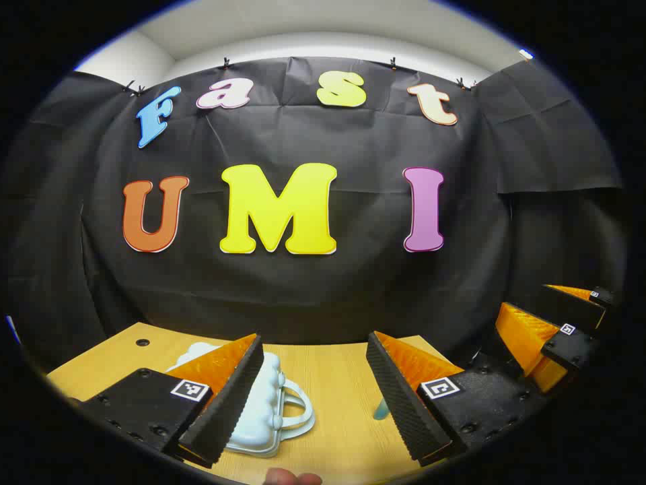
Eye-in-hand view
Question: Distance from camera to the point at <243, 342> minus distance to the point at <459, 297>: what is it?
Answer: Close to -498 mm.

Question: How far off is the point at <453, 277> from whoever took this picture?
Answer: Its depth is about 612 mm.

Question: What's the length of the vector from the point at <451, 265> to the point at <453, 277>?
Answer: They're about 50 mm apart.

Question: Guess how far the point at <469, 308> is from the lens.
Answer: I'd say 615 mm.

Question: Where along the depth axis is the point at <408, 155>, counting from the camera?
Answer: 599 mm, roughly.

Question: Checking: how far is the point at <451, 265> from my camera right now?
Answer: It's 611 mm away.

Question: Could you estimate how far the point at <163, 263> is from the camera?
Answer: The point at <163, 263> sits about 535 mm away.

